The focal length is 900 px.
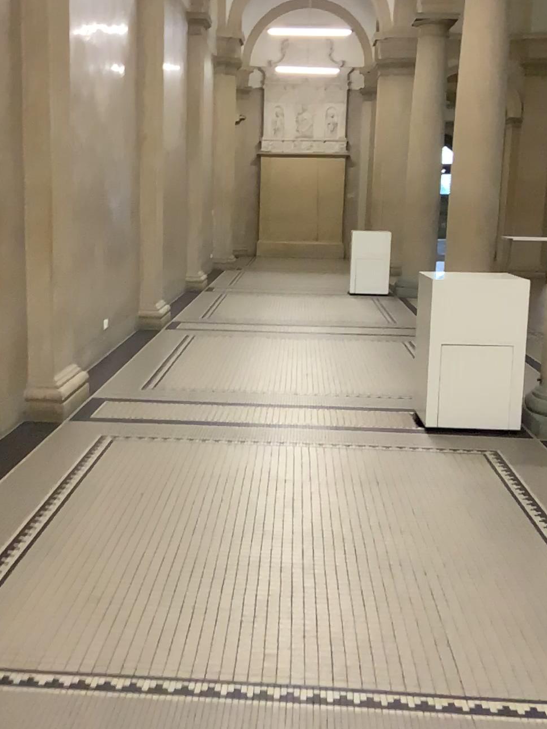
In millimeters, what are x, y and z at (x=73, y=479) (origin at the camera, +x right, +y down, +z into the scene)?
(-1043, 599, 4690)

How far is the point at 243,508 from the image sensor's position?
4327 mm

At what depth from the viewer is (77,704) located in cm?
264

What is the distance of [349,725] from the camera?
8.51ft

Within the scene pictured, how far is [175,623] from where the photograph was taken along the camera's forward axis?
3159mm

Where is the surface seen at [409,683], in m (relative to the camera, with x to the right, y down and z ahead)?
(0.42, 0.98, 2.83)

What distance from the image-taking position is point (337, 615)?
10.7 feet

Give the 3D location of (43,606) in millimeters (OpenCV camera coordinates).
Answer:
(-829, 874, 3252)

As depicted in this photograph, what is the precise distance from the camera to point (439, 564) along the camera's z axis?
3745 mm

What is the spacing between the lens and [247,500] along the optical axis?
445 cm

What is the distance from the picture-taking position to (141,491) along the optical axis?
178 inches

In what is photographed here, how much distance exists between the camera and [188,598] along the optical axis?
3361 millimetres
